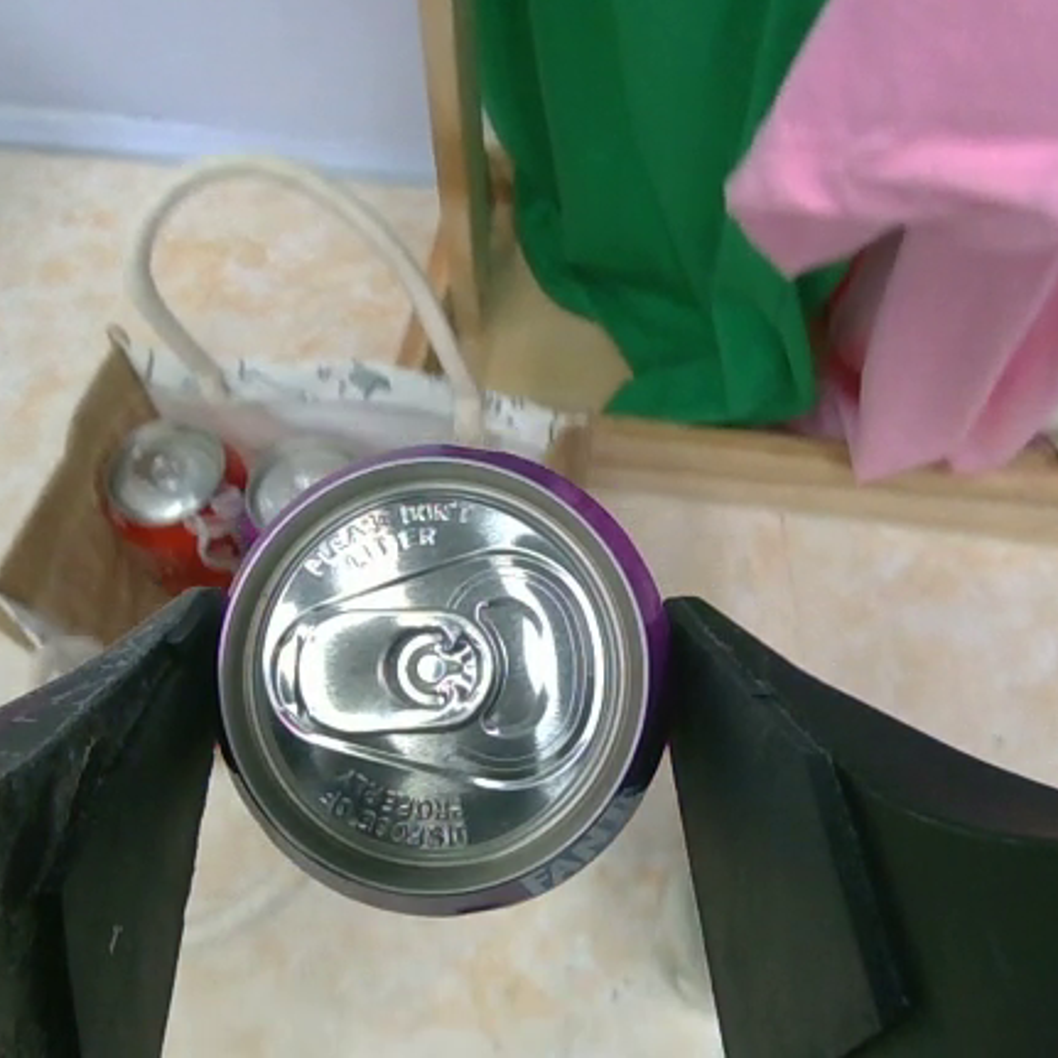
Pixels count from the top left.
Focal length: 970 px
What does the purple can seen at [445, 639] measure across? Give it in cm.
5.7 cm

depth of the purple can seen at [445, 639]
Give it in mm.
123 mm

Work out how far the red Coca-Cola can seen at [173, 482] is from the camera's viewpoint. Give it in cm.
42.6 cm

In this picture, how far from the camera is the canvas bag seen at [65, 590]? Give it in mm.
399 mm

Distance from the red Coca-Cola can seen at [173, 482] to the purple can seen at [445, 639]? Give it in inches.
13.0 in

